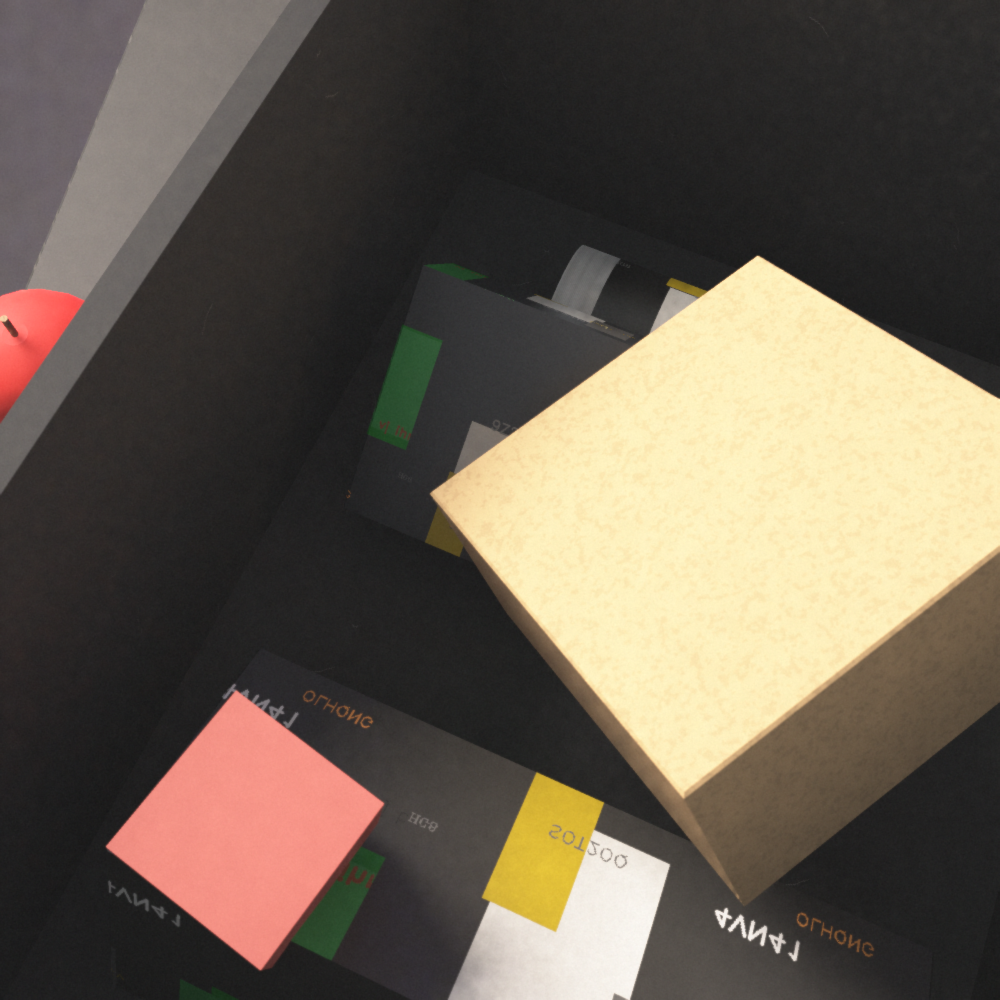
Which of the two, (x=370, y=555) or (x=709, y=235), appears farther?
(x=709, y=235)

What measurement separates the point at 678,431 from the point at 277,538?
184 mm

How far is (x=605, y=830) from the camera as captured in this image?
31.8cm

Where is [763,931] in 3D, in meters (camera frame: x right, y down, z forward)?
(0.070, 0.115, 0.305)

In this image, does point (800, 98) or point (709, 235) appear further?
point (709, 235)

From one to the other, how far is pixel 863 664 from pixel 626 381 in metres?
0.108

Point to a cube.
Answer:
[248,830]

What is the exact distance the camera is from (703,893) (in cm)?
31.0

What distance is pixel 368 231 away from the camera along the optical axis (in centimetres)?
40.1

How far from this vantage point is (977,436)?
0.260m

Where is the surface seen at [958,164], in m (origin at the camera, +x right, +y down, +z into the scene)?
(0.151, -0.110, 0.377)

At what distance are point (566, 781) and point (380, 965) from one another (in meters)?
0.126

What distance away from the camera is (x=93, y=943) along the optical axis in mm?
368

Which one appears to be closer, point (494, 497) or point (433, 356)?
point (494, 497)

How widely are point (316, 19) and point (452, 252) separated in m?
0.175

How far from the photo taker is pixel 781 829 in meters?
0.261

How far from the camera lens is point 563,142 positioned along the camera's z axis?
0.449m

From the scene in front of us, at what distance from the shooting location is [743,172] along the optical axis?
16.60 inches
